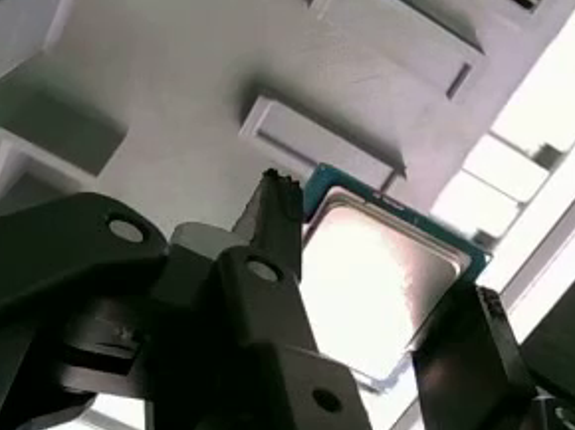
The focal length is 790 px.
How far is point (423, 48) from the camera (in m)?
0.251
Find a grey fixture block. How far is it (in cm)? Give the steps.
Pixel: (349, 0)
Endpoints: (381, 54), (410, 7)
Size in pixels = √((410 − 381)² + (54 − 7)²) = 55 px
True size ≈ 1.7 cm
Depth = focal length × true size / size in pixels = 790 × 1.7 / 55 = 24.4 cm
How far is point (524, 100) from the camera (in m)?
0.275
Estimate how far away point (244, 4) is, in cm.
25.5
